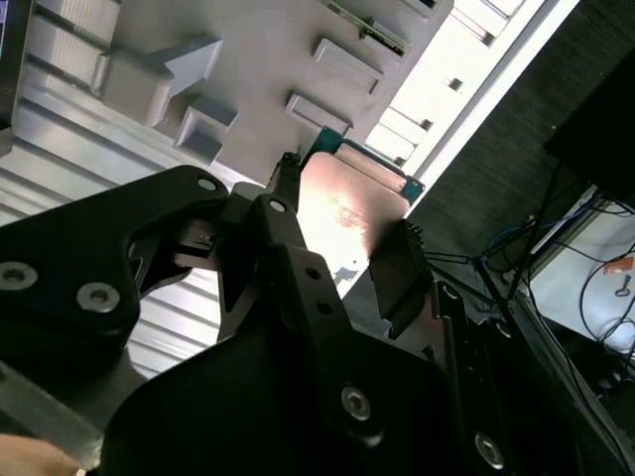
What's the camera's distance to the cpu at pixel (347, 203) (m)? Digits only.
0.145
which one closer to camera, the point at (441, 153) or the point at (338, 59)?
point at (338, 59)
If I drew a straight line from the cpu at pixel (347, 203) to the point at (506, 452), how long would it be (m)? Digits only.
0.094
what's the real distance the point at (213, 200) to the point at (222, 230)
I need it in m. Digits only.
0.008
Find the distance between the point at (437, 113) and the camera. I need it in m. Digits only.
0.339
What is the depth value of the point at (359, 108) (m)? Digits only.
0.331
Checking: how far is the point at (213, 200) from my camera right now (m)? Digits only.
0.101
Who's closer to the camera, the point at (506, 452) or the point at (222, 230)?
point at (506, 452)
